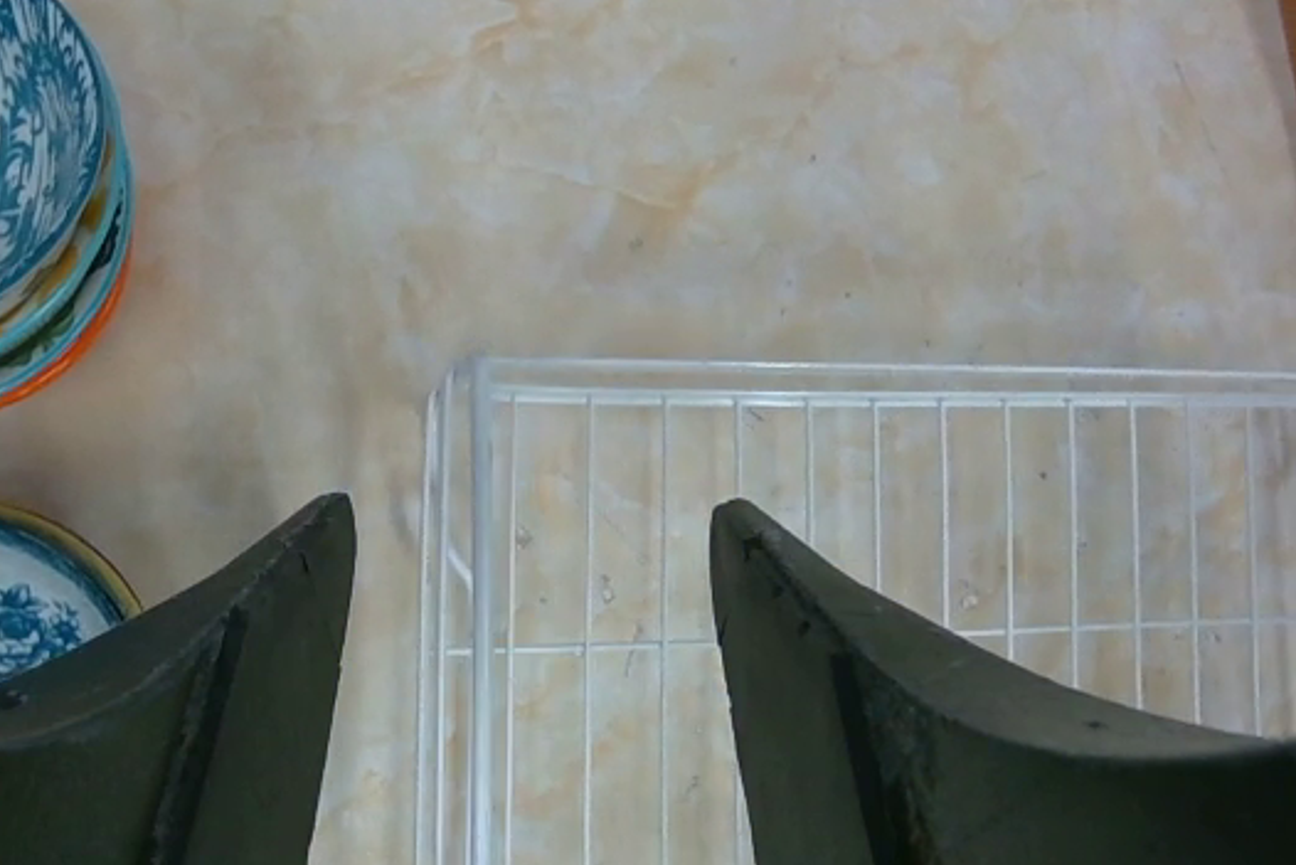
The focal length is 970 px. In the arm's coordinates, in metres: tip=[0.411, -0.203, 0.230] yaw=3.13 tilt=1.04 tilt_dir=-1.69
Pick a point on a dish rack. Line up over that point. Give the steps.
Dish rack: pixel (1092, 523)
Spot straight below the gripper: (441, 543)
Error right in the image ≈ 0.278 m
Error up in the image ≈ 0.008 m
Image right, in the arm's axes = (cos(yaw), sin(yaw)) = (cos(3.13), sin(3.13)) = (-1.000, 0.012)
Image up, in the arm's axes = (-sin(yaw), cos(yaw)) = (-0.012, -1.000)
Move = error right * image right + error up * image up = 0.278 * (-1.000, 0.012) + 0.008 * (-0.012, -1.000) = (-0.278, -0.005) m
Target = tip + move = (0.411, -0.203) + (-0.278, -0.005) = (0.133, -0.208) m
Distance to move = sqrt((-0.278)^2 + (-0.005)^2) = 0.278 m
Lined up before moving (within 0.02 m)? 0.278 >= 0.02, so no
